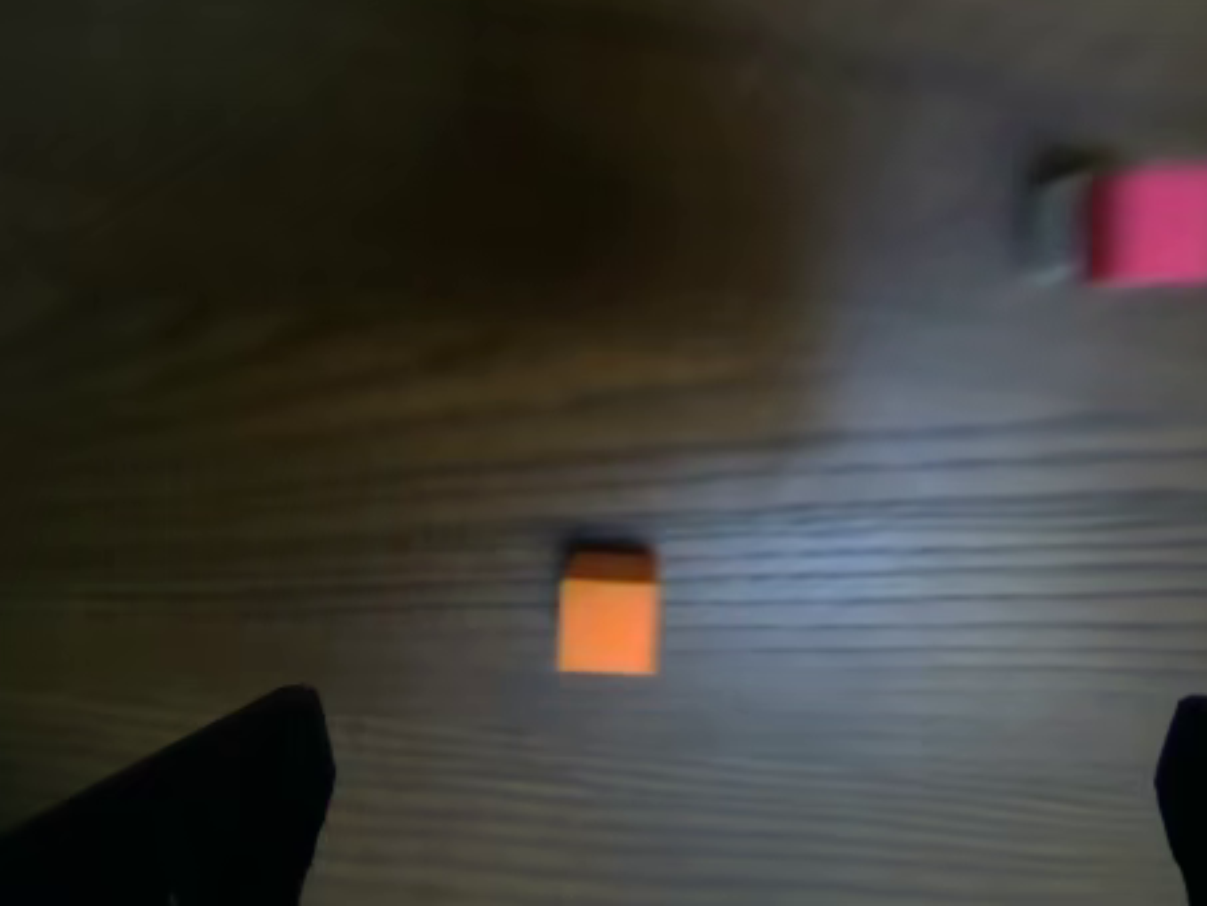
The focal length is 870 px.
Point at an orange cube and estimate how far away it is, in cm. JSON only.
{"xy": [611, 590], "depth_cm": 23.3}
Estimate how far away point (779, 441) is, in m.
0.25
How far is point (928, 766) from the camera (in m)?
0.27
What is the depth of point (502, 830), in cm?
26.5
